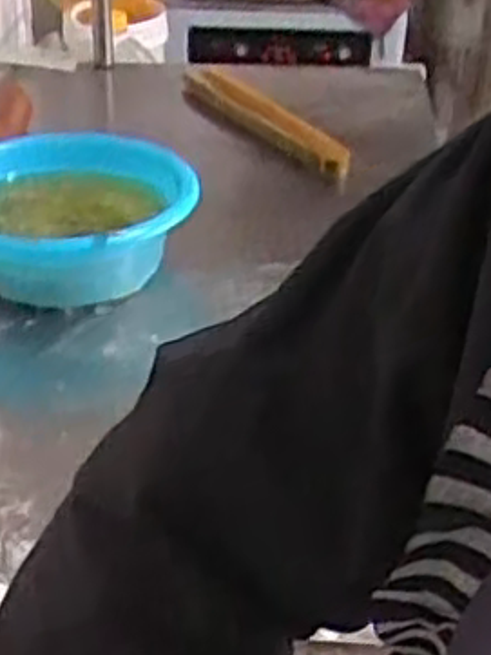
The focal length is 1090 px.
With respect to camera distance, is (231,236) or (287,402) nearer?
(287,402)

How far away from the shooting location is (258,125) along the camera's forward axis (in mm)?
1977

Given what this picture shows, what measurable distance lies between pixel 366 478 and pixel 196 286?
109.3 cm

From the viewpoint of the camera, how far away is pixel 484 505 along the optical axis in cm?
28.9

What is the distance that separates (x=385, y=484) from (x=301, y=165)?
5.288 feet

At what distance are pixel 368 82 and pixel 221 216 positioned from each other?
429 mm

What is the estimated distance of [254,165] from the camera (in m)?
2.01

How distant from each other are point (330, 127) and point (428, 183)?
1658 mm

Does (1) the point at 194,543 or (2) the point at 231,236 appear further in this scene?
(2) the point at 231,236

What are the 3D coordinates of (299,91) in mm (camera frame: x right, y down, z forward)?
(96, -426, 2074)

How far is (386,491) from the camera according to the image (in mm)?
348

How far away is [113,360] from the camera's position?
1.28 metres

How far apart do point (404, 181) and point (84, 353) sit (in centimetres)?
99.6

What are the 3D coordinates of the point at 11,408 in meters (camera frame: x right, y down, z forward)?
(-0.269, 0.092, 1.239)

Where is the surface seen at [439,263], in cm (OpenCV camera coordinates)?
(5.9, -1.9, 34.2)

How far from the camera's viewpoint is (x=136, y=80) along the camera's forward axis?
2278 millimetres

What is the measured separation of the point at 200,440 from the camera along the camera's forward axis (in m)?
0.38

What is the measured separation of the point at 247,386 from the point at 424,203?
0.270 ft

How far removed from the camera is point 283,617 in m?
0.39

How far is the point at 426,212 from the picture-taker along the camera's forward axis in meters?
0.36

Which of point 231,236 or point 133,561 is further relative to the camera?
point 231,236
